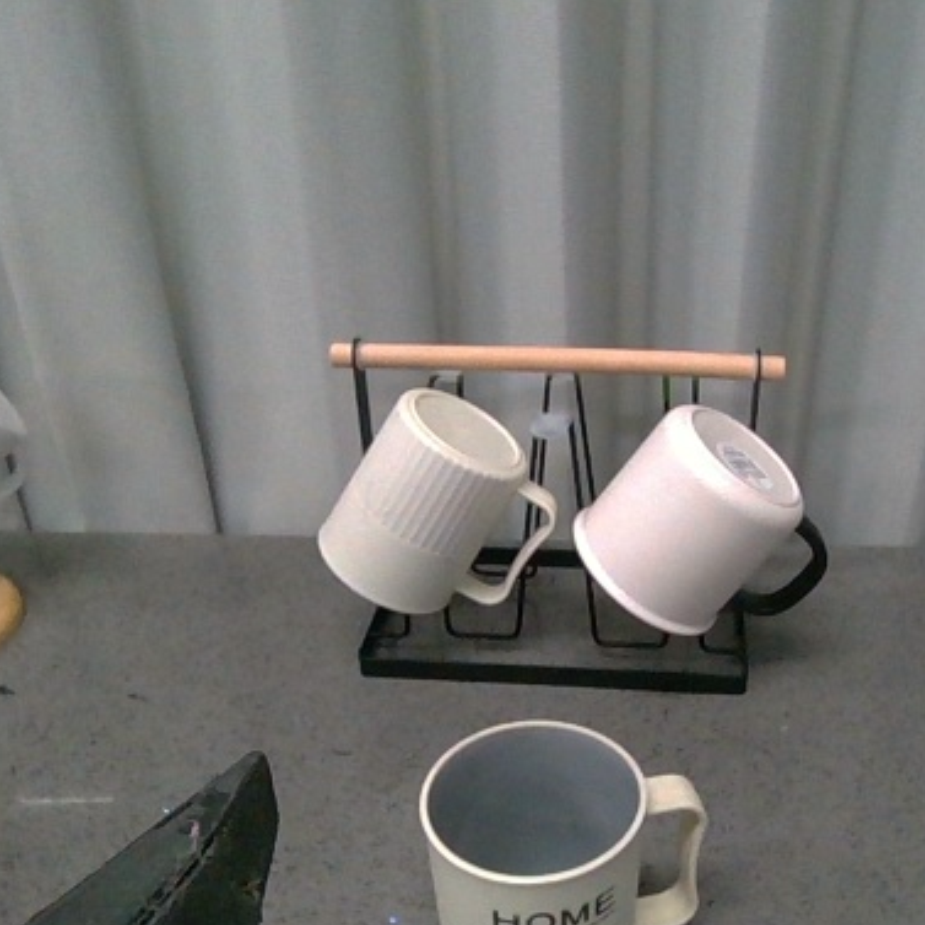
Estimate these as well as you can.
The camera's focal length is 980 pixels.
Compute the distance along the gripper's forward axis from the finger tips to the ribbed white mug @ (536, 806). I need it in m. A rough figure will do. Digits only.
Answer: 0.23
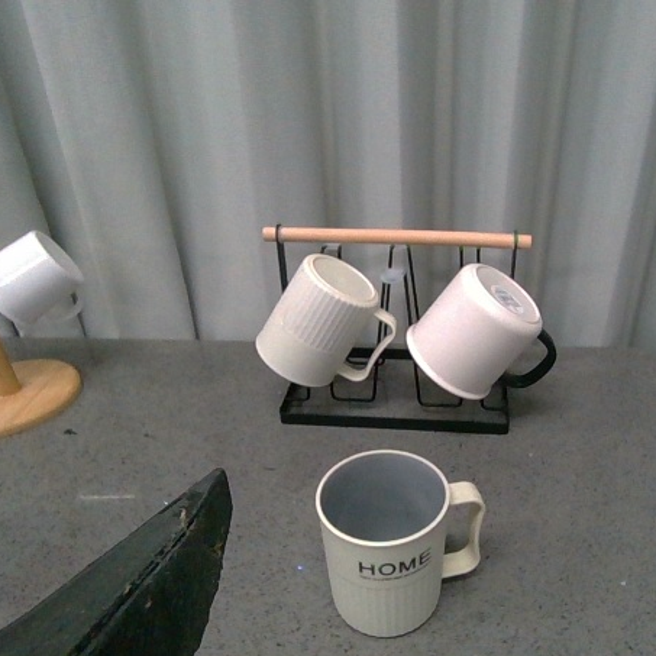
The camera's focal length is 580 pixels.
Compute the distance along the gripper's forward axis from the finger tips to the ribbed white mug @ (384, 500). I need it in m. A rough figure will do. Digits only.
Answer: 0.23
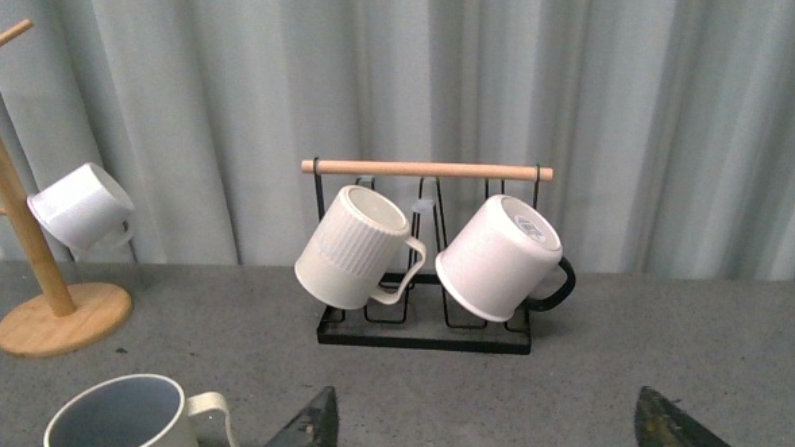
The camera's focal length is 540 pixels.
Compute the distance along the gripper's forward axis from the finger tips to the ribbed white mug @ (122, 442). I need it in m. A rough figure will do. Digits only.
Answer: 0.19
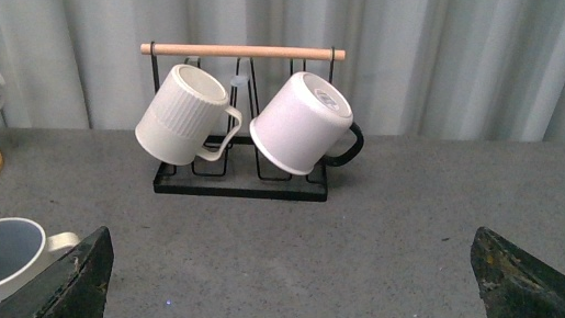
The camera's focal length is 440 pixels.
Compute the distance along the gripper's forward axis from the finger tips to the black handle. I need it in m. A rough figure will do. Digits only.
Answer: 0.38
